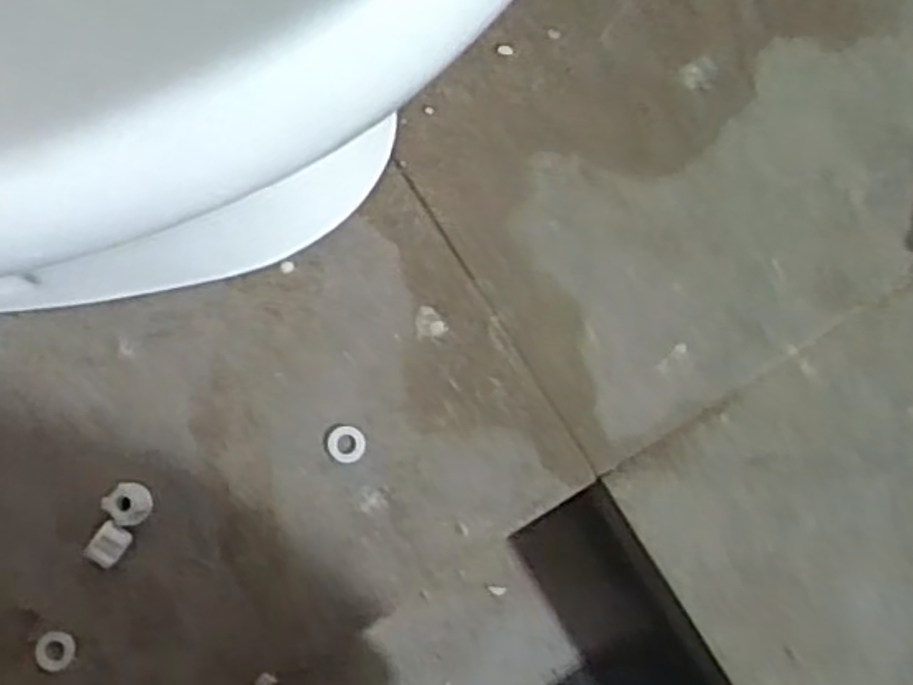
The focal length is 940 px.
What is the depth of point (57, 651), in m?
0.514
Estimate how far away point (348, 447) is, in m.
0.533
